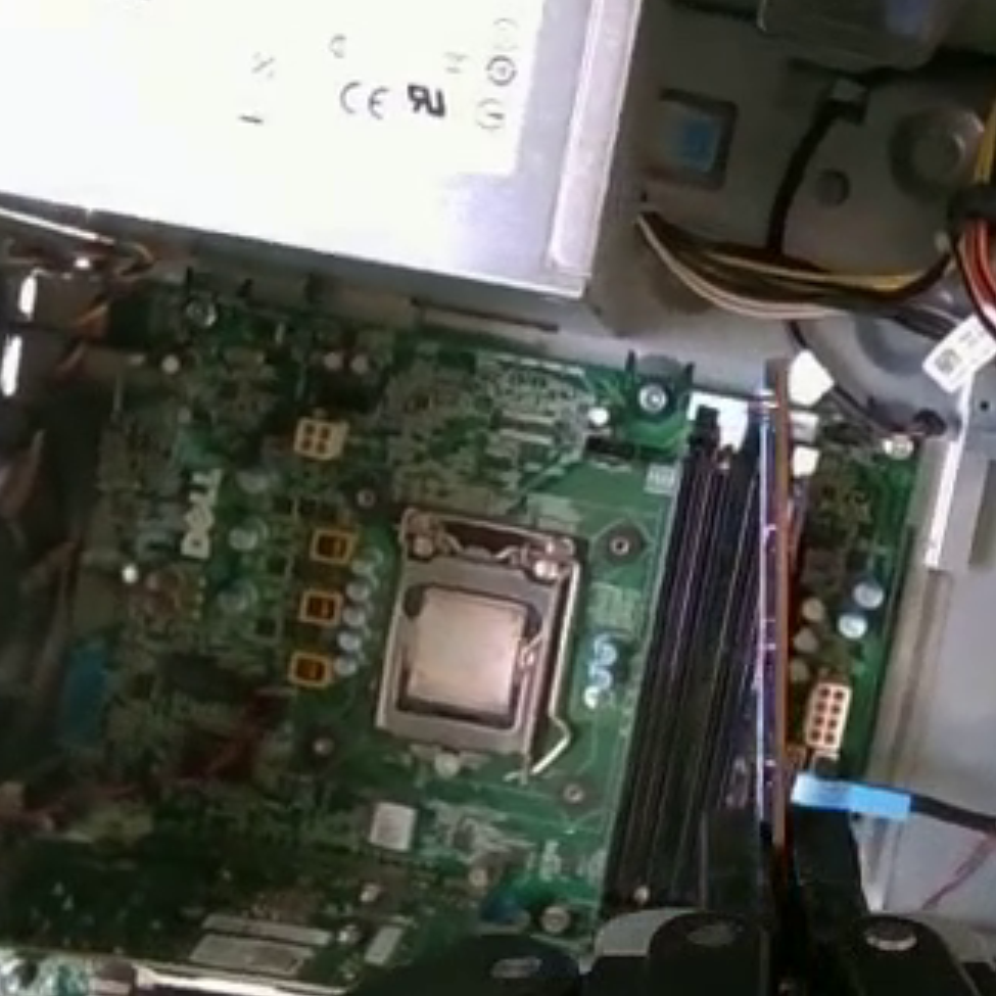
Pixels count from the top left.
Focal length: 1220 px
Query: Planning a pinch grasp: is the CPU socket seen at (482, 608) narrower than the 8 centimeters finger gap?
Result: Yes
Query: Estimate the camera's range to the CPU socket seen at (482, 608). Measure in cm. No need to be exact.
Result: 35 centimeters
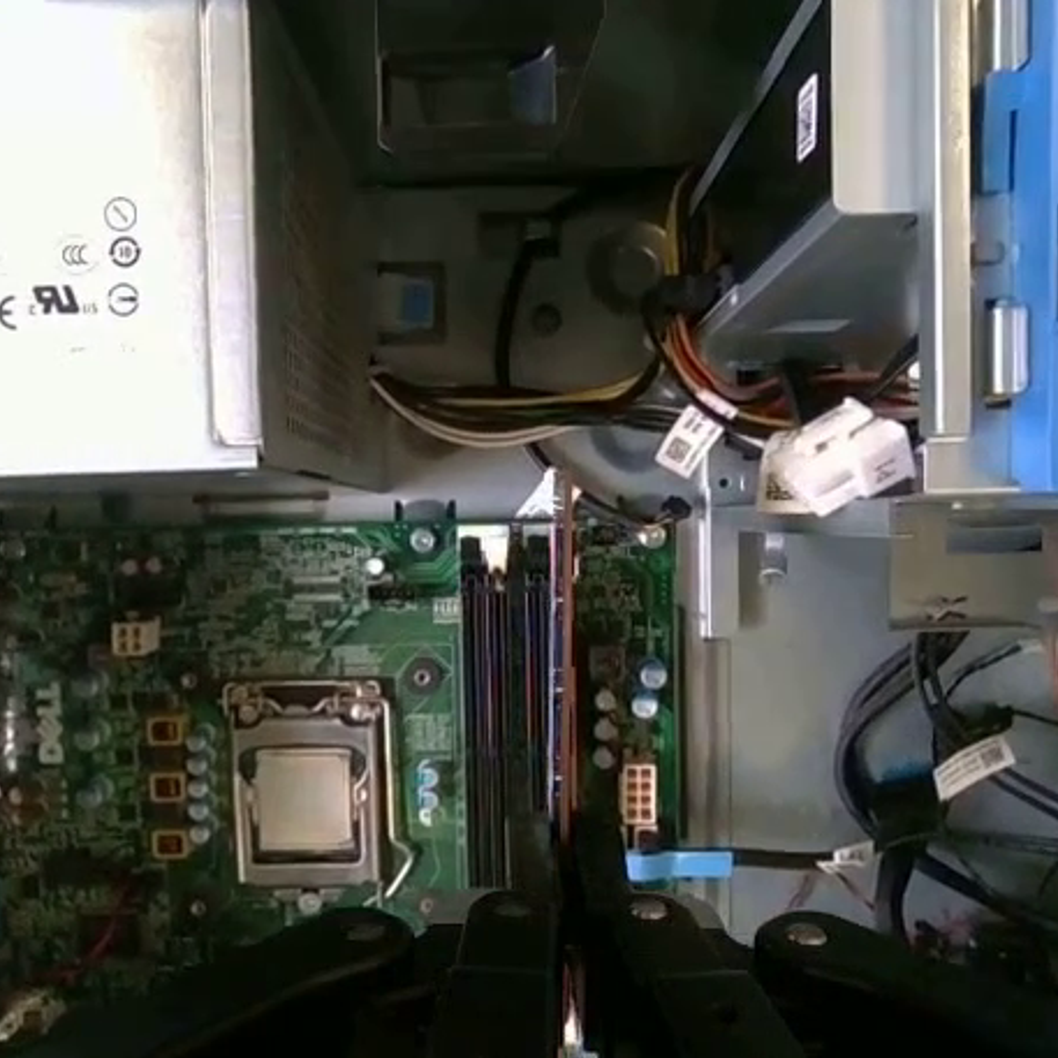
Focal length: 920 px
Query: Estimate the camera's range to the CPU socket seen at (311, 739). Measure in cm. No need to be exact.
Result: 29 centimeters
